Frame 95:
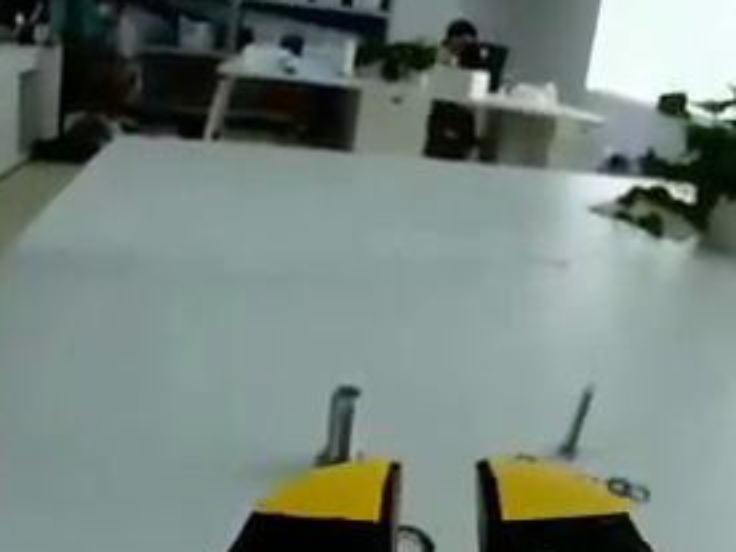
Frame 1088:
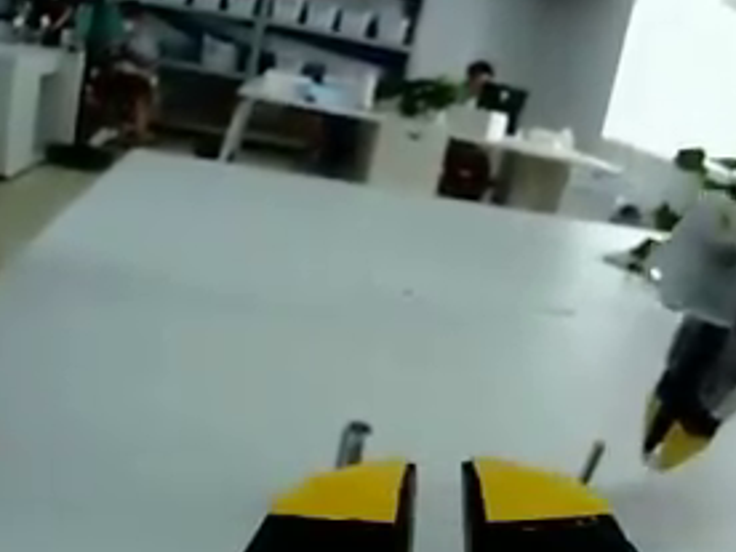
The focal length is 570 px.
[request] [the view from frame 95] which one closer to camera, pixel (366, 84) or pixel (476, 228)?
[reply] For pixel (366, 84) versus pixel (476, 228), closer to the camera is pixel (476, 228).
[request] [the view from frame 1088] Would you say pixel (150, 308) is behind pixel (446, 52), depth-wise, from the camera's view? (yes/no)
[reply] No.
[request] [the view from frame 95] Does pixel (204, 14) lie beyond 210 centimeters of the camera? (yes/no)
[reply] Yes.
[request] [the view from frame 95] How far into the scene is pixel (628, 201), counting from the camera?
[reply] Relative to the camera, pixel (628, 201) sits at a depth of 99 centimeters.
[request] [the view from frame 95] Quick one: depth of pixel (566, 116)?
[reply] Looking through the camera, pixel (566, 116) is about 332 centimeters away.
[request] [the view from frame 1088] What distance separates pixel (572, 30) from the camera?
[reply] Seen from the camera, pixel (572, 30) lies at a depth of 507 centimeters.
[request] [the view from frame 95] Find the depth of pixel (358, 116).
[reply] Pixel (358, 116) has a depth from the camera of 318 centimeters.
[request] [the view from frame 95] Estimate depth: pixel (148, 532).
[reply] The estimated depth of pixel (148, 532) from the camera is 30 centimeters.
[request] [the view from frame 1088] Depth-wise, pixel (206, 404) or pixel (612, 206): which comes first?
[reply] When pixel (206, 404) and pixel (612, 206) are compared by distance to the camera, the closer is pixel (206, 404).
